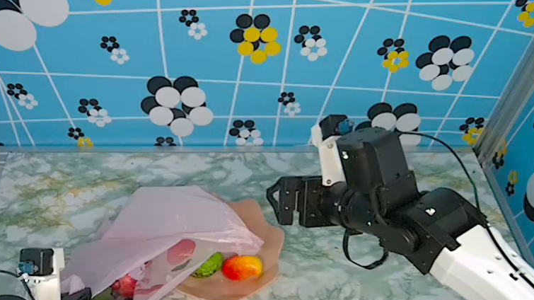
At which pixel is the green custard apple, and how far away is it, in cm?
(213, 263), 96.4 cm
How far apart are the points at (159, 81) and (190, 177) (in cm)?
22.2
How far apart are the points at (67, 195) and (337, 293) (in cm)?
60.8
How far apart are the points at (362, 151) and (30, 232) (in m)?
0.752
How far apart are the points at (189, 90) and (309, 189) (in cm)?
55.5
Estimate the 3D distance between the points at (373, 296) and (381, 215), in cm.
46.3
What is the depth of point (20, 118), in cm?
120.8
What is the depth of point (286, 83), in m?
1.134
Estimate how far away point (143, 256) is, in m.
0.812
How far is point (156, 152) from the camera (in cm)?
124.3
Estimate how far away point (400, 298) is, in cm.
98.1
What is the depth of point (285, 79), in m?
1.133
